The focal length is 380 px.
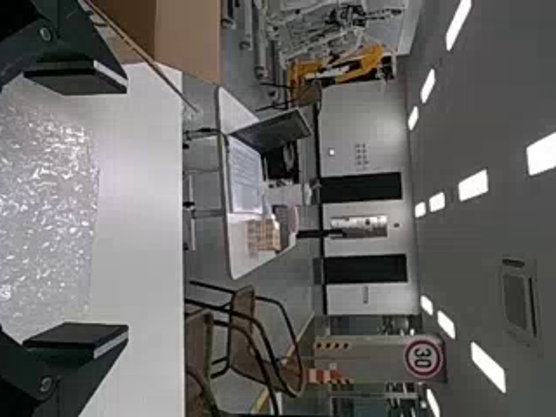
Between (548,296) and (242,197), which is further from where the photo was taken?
(548,296)

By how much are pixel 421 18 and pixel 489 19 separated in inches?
133.43

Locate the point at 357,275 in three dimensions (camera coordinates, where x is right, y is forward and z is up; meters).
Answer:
(2.217, 10.456, -1.871)

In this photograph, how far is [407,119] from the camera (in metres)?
9.707

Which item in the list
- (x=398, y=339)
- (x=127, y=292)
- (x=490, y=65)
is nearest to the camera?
(x=127, y=292)

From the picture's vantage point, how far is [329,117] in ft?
33.463

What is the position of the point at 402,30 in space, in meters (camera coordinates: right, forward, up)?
(2.381, 7.051, 3.417)

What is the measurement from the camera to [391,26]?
6745 millimetres

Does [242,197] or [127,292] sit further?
[242,197]

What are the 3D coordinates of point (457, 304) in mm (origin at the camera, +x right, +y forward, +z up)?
(3011, 6138, -1617)

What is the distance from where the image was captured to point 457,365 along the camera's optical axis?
20.721 ft

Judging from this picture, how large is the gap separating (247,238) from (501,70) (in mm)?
3936

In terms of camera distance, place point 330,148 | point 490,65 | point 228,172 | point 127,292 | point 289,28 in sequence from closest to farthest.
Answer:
point 127,292 < point 228,172 < point 490,65 < point 289,28 < point 330,148

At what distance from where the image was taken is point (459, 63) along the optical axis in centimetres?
536.7

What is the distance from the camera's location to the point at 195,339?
1.529 m

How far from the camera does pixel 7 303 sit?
286mm

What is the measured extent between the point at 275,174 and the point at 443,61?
5.735m

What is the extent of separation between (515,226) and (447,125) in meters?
2.958

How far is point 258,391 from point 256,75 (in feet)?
11.865

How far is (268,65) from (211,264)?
10.483ft

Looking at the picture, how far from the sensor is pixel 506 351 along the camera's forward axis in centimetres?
414.9

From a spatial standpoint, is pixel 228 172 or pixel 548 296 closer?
pixel 228 172

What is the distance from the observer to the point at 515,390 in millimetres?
3947
